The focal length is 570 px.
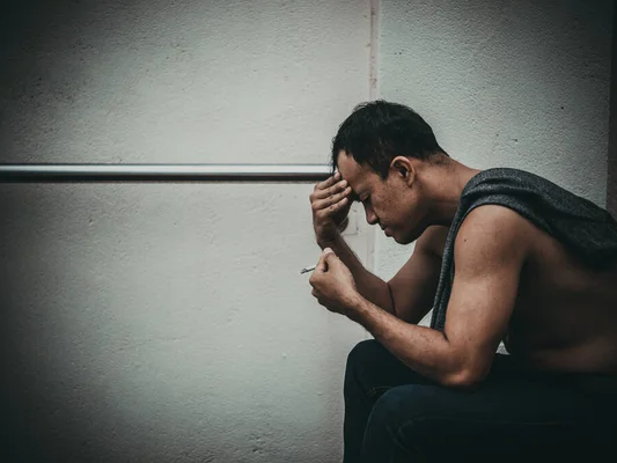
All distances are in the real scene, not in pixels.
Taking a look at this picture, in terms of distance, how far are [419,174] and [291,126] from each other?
65cm

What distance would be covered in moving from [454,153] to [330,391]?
919 mm

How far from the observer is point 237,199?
6.34ft

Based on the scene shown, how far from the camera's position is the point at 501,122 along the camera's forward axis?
182cm

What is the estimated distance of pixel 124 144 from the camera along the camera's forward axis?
6.33 feet

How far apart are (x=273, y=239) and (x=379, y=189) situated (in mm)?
614

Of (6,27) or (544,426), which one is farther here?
(6,27)

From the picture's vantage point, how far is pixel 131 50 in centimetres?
190

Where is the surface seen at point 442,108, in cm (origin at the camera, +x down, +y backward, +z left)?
(-39, -181, -42)

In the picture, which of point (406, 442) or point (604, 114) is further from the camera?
point (604, 114)

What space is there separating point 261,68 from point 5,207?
3.25 ft

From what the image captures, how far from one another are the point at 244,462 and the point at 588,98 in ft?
5.54

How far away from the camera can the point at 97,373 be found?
201 cm

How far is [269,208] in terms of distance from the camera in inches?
76.2

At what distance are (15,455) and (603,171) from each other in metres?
2.24

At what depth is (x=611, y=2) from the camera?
5.90 ft

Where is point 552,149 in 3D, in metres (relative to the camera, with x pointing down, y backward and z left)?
(-0.26, -1.83, -0.78)

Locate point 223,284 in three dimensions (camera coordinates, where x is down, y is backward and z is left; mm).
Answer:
(180, -1959, 288)

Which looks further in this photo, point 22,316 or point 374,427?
point 22,316

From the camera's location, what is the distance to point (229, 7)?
1.89m

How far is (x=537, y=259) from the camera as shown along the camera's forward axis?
118cm
